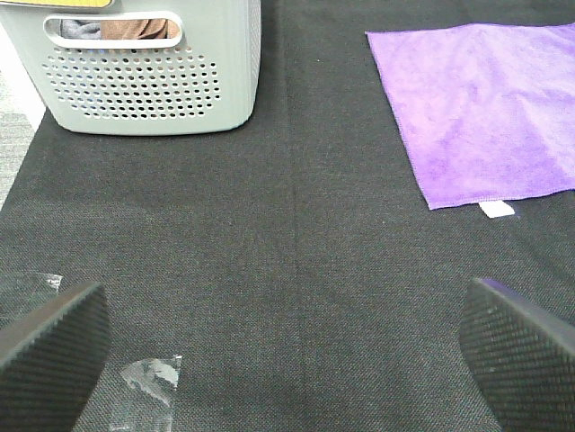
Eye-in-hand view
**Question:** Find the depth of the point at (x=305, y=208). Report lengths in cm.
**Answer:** about 41.9 centimeters

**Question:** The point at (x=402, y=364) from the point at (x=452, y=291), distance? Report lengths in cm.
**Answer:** about 8.0 centimeters

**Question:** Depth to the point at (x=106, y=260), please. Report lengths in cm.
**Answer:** about 37.6 centimeters

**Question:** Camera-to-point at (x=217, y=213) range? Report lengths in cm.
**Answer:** about 41.2 centimeters

